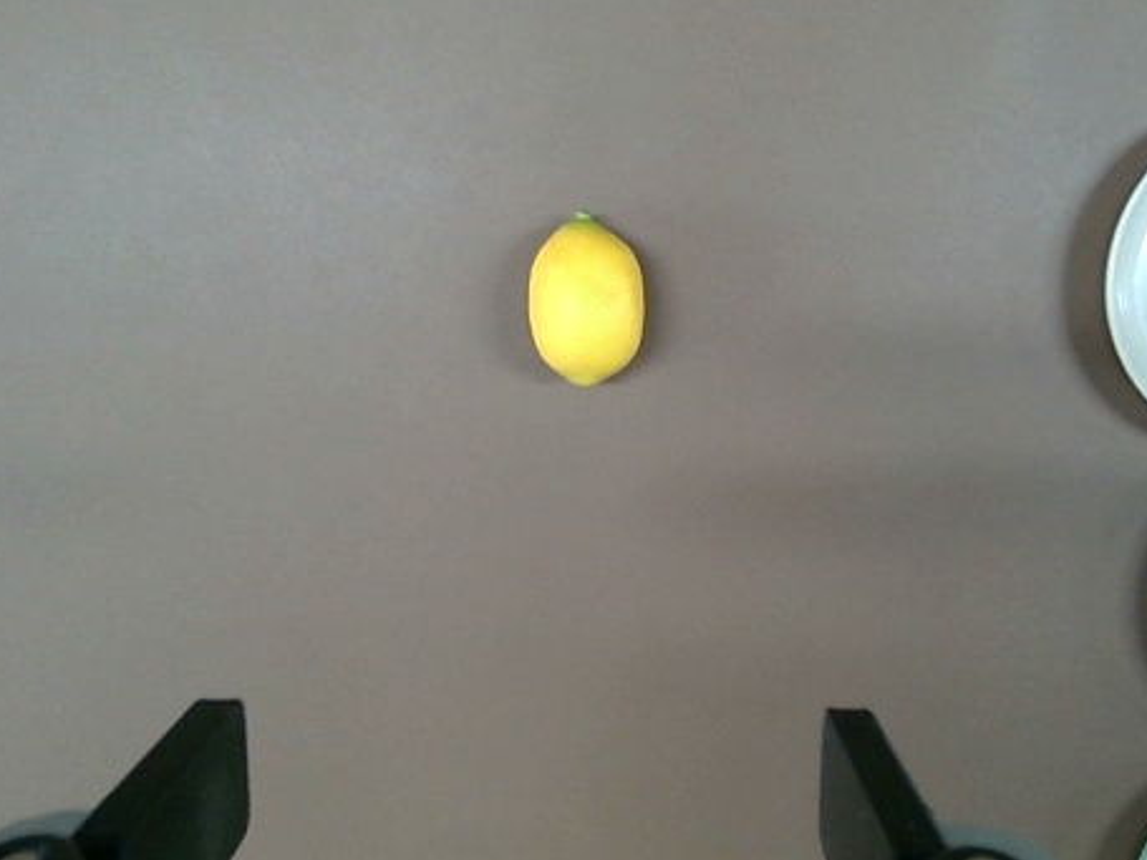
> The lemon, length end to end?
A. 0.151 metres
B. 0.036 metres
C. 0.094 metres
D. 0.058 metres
C.
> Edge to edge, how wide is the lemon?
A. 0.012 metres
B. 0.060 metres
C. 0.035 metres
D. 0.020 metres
B.
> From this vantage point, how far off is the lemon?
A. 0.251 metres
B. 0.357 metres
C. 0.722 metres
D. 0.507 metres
D.
